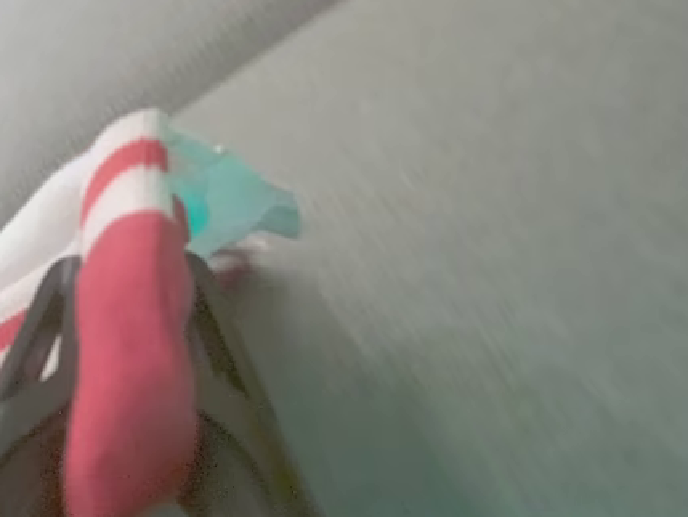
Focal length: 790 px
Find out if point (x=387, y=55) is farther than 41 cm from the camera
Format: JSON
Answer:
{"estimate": false}
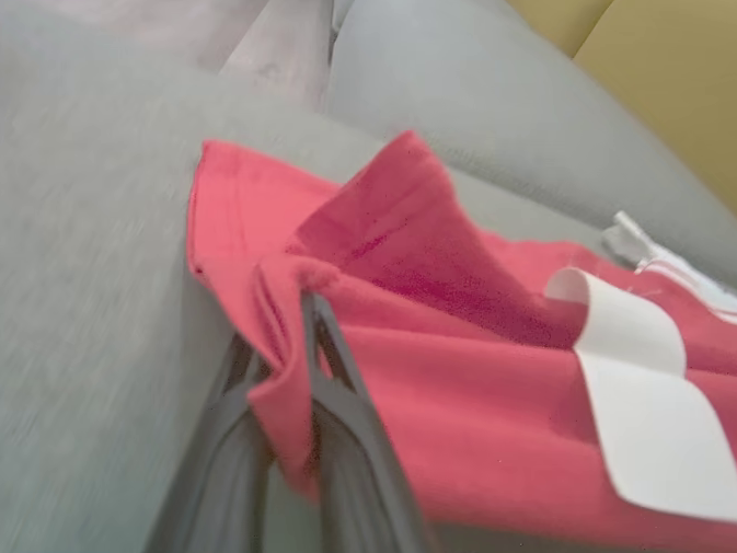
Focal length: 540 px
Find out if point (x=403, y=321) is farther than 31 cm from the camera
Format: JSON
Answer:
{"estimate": false}
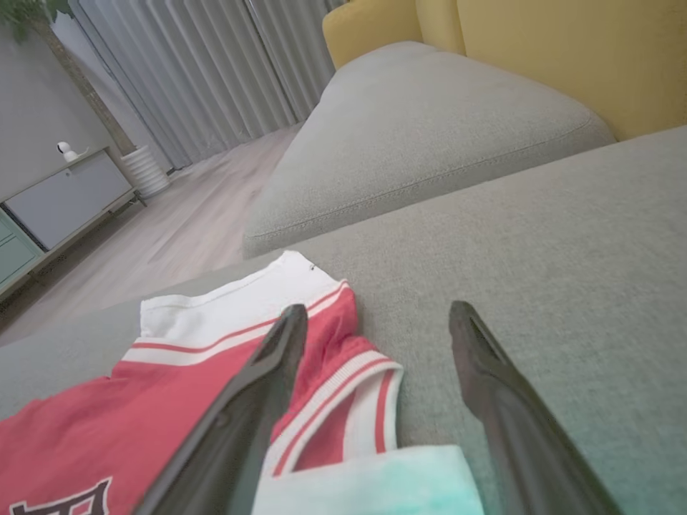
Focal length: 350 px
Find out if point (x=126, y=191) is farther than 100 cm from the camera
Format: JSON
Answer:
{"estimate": true}
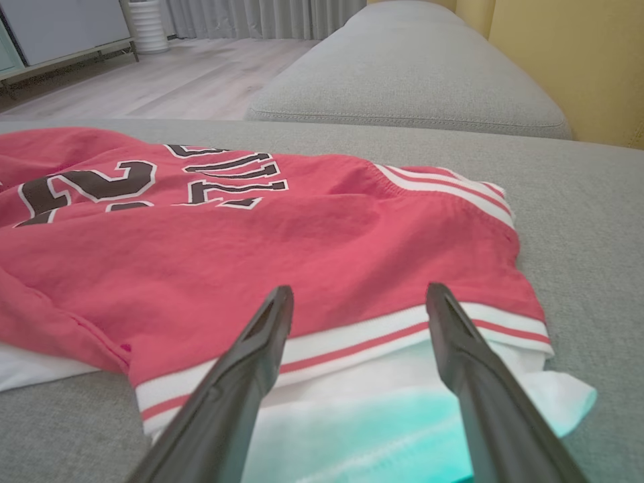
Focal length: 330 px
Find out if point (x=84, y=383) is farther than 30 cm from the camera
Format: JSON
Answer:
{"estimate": false}
